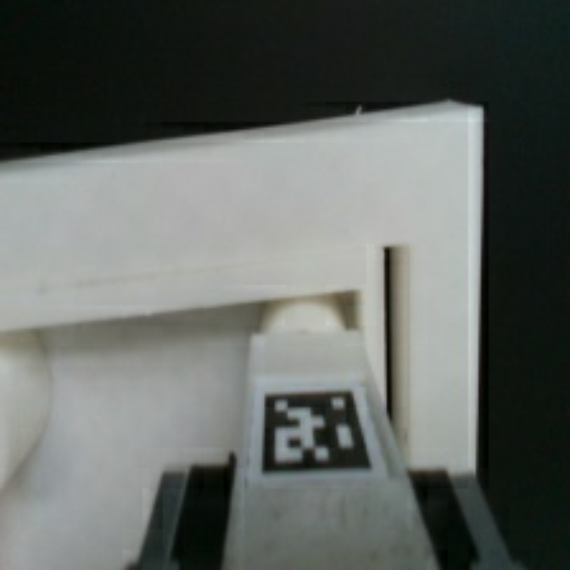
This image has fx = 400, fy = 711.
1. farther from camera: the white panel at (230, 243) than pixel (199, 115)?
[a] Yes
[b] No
[b] No
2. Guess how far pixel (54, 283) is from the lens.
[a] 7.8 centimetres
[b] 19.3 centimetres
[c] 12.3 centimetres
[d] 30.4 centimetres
[c] 12.3 centimetres
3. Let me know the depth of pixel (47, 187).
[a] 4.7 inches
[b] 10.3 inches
[a] 4.7 inches
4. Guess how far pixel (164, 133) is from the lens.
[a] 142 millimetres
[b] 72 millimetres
[a] 142 millimetres
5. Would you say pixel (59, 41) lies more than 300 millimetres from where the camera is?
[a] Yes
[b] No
[b] No
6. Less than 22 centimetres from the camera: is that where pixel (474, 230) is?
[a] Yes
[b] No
[a] Yes
